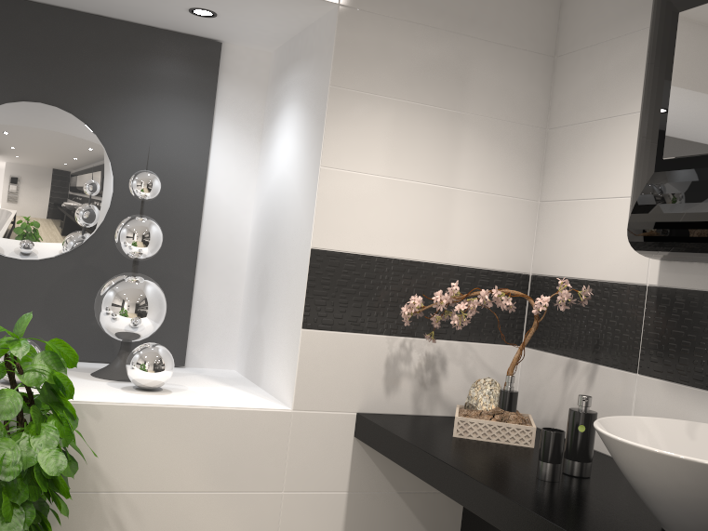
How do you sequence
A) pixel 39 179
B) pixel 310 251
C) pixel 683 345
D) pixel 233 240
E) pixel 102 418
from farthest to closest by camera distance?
pixel 233 240, pixel 39 179, pixel 310 251, pixel 102 418, pixel 683 345

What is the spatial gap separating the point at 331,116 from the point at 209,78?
0.89 meters

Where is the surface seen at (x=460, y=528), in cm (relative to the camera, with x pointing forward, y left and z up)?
(308, -40, -98)

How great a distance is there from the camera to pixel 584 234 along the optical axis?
2.87 metres

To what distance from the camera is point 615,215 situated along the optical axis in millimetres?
2732

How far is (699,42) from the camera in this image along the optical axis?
2101mm

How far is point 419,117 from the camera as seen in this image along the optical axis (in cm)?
295

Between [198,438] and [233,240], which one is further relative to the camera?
[233,240]

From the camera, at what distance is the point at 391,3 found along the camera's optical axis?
9.50 feet

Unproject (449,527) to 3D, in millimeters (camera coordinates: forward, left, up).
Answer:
(3069, -357, -976)

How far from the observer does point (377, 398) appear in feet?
9.65

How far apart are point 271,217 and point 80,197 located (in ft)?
2.48

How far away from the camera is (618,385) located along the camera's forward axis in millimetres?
2633

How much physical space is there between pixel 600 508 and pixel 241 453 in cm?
125

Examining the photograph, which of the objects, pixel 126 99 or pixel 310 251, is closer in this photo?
pixel 310 251

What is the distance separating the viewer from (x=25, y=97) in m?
3.23

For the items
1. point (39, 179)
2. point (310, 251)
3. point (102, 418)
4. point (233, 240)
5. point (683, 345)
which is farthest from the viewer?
point (233, 240)

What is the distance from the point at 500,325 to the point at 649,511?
0.94 meters

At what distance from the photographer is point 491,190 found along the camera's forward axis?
10.1ft

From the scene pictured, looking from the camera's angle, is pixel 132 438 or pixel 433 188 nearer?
pixel 132 438

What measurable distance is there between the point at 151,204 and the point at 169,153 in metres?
0.22

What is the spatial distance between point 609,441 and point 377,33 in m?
1.68

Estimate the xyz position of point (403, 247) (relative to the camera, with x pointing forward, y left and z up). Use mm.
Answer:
(2951, -177, 63)
